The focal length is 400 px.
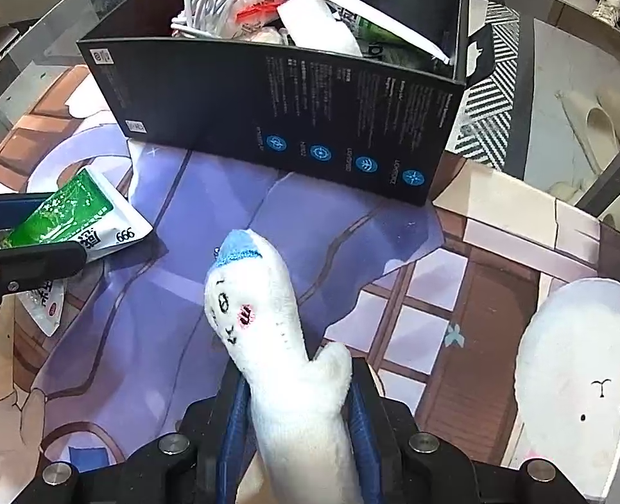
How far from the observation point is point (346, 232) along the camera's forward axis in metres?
0.18

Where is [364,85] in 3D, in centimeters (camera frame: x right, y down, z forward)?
(2.0, -6.1, 13.4)

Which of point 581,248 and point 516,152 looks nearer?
point 581,248

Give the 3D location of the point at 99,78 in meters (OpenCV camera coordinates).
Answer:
(-0.108, -0.092, 0.170)

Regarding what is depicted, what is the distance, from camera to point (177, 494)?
0.06m

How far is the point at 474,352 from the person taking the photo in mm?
155

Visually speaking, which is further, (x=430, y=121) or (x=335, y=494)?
(x=430, y=121)

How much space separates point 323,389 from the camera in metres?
0.10

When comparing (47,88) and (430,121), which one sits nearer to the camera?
(430,121)

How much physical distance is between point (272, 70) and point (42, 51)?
0.39 meters

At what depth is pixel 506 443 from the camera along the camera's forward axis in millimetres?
137

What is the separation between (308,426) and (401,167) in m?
0.12

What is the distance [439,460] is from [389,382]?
82mm

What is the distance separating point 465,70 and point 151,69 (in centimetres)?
13.3

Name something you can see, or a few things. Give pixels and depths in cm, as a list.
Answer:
- white plush toy (284, 375): 9.7 cm

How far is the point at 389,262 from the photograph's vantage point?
6.86 inches

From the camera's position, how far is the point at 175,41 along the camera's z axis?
0.456 feet

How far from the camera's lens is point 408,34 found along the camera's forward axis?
16.1cm
